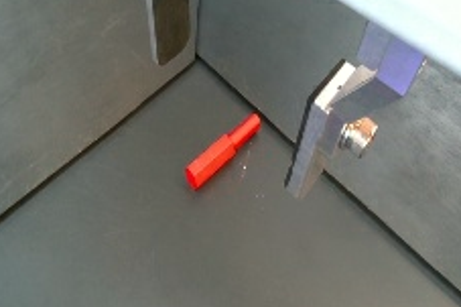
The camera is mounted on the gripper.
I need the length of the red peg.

Maybe 10.1 cm.

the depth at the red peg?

34.5 cm from the camera.

